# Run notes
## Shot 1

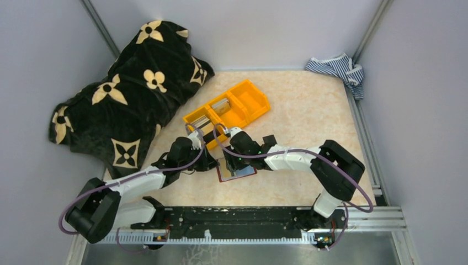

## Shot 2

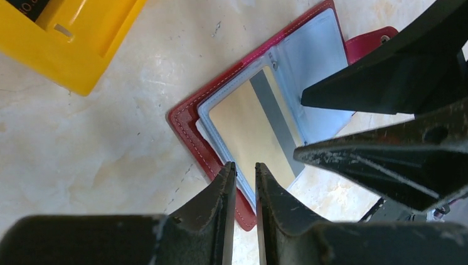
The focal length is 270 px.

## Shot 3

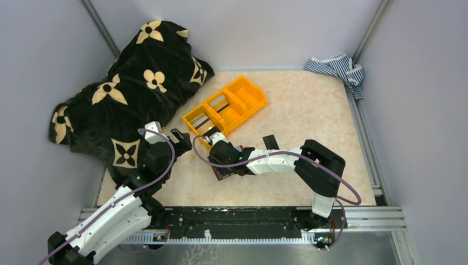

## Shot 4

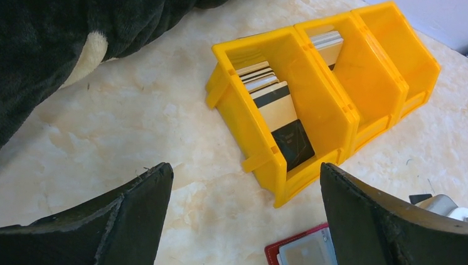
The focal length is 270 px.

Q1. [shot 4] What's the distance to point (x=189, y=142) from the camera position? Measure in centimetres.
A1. 31.5cm.

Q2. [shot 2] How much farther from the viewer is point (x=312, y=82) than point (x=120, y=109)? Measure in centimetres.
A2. 7.7cm.

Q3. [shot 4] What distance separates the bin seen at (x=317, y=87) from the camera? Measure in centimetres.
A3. 32.3cm.

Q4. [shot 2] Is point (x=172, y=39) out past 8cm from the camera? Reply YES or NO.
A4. YES.

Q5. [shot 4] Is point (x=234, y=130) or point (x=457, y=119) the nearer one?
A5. Point (x=234, y=130).

